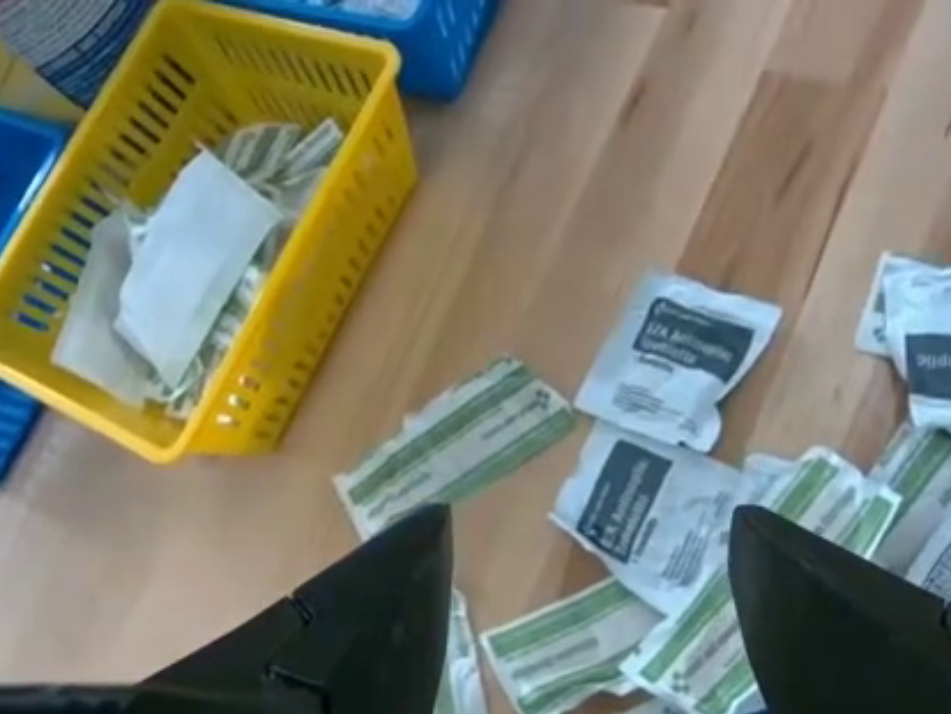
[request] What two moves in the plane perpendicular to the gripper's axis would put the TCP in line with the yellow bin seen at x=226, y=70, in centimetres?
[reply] left by 13.0; up by 8.6
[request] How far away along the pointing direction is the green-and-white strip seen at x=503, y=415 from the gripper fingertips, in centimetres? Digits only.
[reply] 14.4
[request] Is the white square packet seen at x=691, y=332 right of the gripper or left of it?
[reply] right
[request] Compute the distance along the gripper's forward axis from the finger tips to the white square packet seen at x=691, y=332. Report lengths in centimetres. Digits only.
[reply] 14.4
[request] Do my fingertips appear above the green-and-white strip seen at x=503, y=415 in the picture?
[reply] no
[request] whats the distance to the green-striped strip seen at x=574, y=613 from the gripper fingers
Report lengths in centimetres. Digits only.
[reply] 12.9
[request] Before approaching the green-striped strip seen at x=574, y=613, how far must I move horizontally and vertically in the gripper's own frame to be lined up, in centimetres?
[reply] right by 0.5; down by 8.0
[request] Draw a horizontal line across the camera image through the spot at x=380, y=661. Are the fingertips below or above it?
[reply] above
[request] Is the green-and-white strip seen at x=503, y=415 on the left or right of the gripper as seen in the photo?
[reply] left
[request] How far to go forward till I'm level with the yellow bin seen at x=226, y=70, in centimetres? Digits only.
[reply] 22.7
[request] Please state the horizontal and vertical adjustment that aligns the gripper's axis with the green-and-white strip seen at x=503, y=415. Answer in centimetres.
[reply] left by 1.8; down by 3.0
